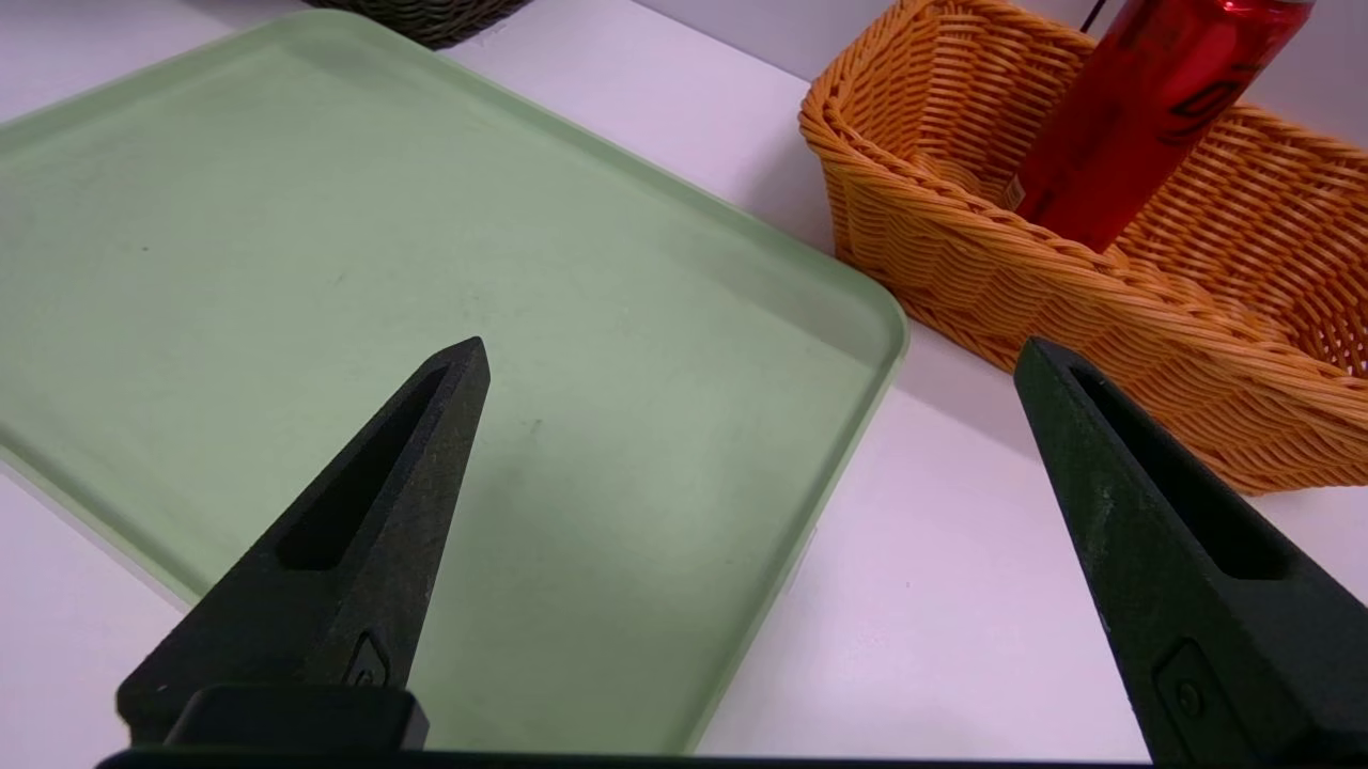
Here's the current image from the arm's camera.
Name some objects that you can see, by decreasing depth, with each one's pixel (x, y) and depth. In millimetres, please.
1. orange wicker basket: [1233, 309]; 360 mm
2. green tray: [218, 262]; 288 mm
3. red can: [1164, 71]; 258 mm

